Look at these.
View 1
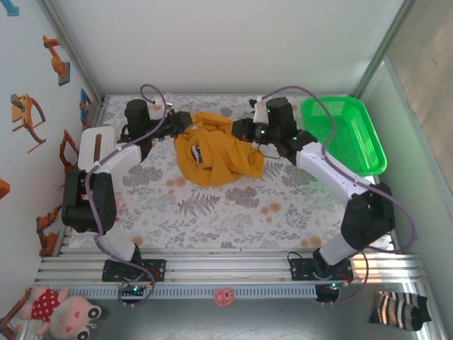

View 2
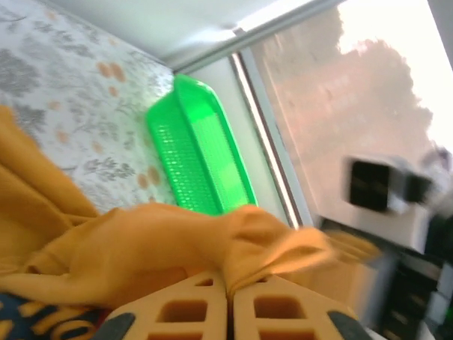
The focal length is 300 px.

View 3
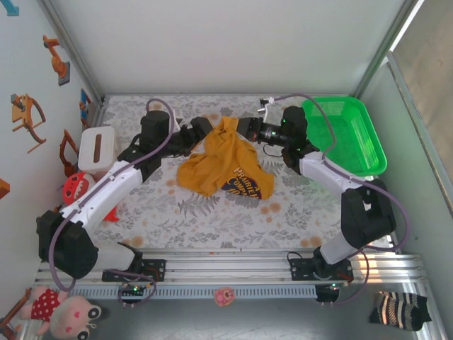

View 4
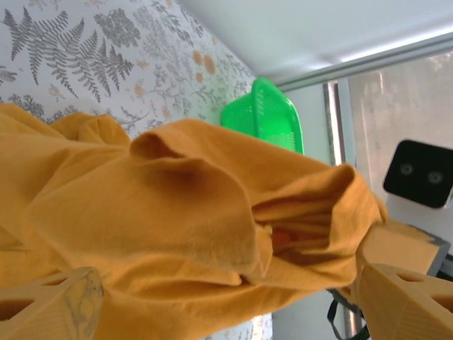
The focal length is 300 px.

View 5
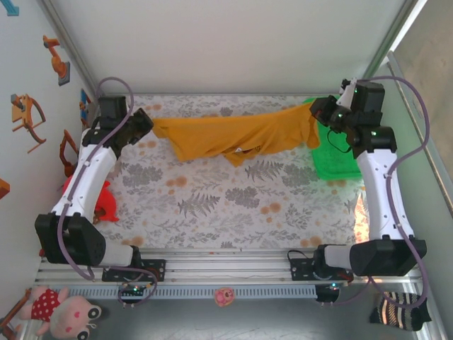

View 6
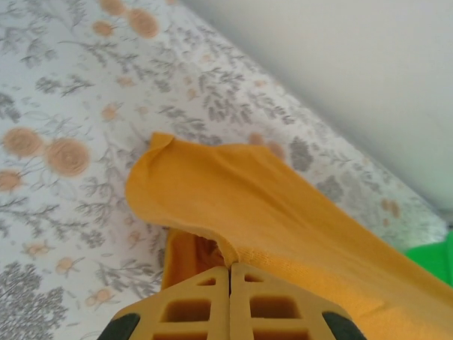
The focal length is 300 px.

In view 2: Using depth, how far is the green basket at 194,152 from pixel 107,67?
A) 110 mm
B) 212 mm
B
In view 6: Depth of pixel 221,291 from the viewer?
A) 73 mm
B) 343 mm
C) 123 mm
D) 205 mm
A
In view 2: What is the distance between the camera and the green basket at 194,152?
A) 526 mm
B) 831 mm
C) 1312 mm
A
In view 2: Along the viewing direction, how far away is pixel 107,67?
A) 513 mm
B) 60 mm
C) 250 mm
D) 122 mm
A
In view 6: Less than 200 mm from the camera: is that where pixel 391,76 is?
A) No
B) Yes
A
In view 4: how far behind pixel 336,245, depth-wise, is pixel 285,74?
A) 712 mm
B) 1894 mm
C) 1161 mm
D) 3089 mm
A
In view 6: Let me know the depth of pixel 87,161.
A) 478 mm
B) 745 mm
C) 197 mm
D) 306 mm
D
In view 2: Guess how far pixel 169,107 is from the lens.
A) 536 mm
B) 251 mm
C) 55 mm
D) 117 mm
A
